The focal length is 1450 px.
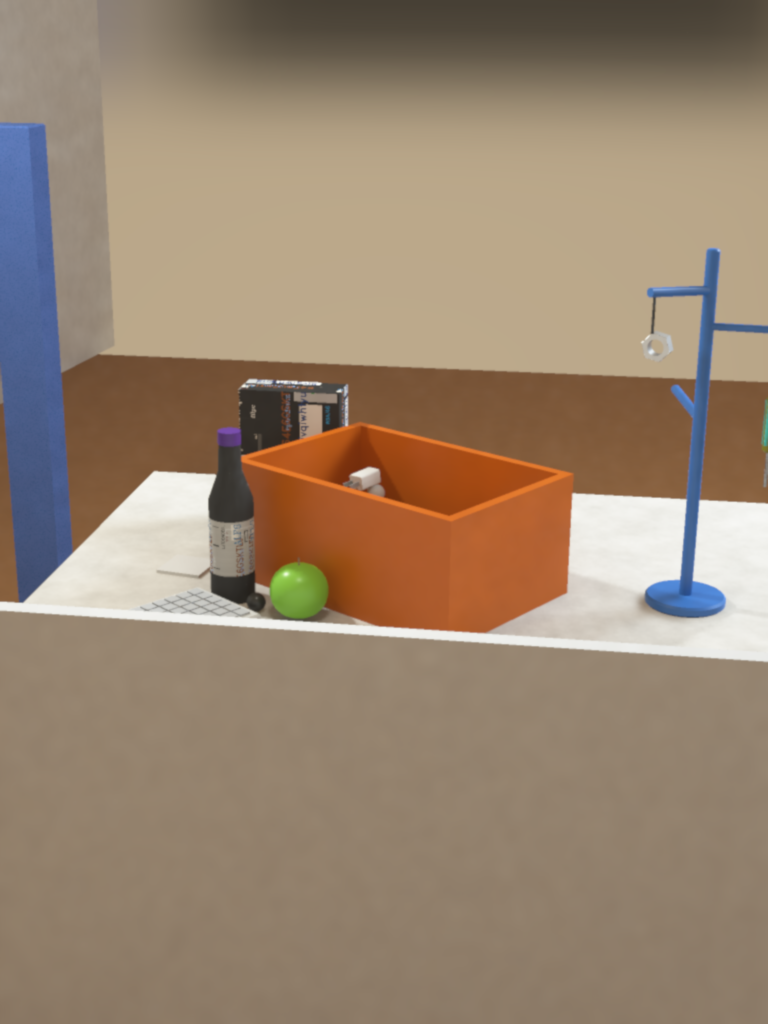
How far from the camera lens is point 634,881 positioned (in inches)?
53.89

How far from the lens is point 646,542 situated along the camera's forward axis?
2.170m

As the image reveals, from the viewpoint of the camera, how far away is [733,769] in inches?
51.87

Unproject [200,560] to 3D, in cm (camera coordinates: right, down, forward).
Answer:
(-26.1, 6.9, 206.8)

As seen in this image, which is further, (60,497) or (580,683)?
(60,497)

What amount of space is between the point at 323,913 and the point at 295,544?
0.612 m

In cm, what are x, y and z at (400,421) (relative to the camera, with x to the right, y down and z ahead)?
(6.4, -35.4, 567.3)

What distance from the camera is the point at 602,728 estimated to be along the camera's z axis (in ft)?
4.341

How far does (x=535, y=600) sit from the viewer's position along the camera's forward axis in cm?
191.8

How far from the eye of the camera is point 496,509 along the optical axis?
180.2 centimetres

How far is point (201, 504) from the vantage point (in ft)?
7.610

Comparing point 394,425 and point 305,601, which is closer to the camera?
point 305,601

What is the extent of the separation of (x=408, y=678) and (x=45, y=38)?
529.9 cm

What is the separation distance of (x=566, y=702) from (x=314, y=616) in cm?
62.7

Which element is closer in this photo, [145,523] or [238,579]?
[238,579]

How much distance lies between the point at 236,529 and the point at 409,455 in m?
0.319

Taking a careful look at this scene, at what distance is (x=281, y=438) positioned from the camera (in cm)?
216.4
